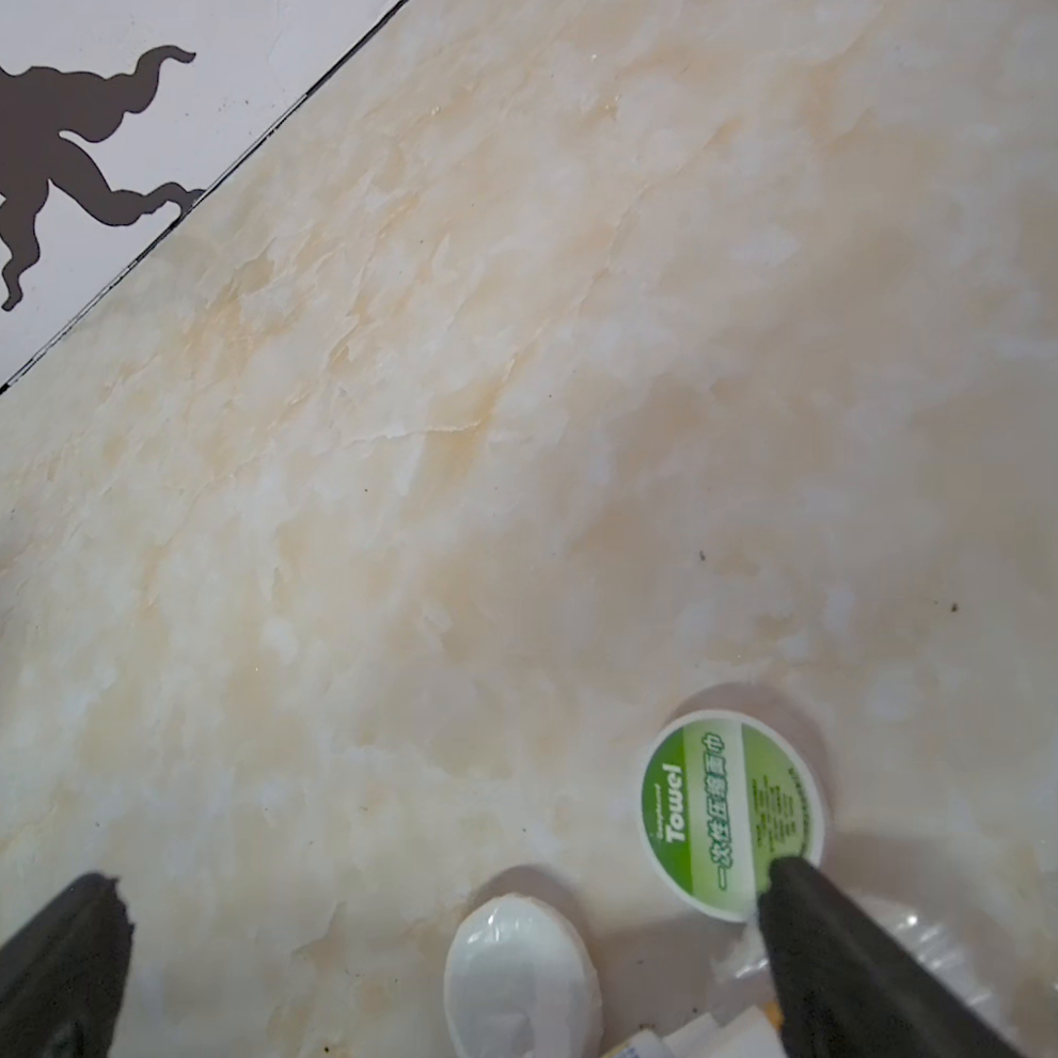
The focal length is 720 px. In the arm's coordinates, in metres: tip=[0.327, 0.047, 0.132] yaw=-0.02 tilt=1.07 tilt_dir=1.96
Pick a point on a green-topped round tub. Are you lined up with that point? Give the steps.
Green-topped round tub: at (730, 815)
Where the gripper would land if lowered vertically: (730, 906)
Offset right in the picture ≈ 0.005 m
Offset up in the picture ≈ 0.020 m
Picture right, in the arm's axes = (cos(yaw), sin(yaw)) = (cos(-0.02), sin(-0.02)) = (1.000, -0.020)
Picture up, in the arm's axes = (-sin(yaw), cos(yaw)) = (0.020, 1.000)
Move = offset right × picture right + offset up × picture up = 0.005 × (1.000, -0.020) + 0.020 × (0.020, 1.000) = (0.005, 0.020) m
Goal = tip + move = (0.327, 0.047) + (0.005, 0.020) = (0.332, 0.067) m
Distance to move = √(0.005² + 0.020²) = 0.021 m
Lined up (within 0.02 m)? 0.021 ≥ 0.02, so no
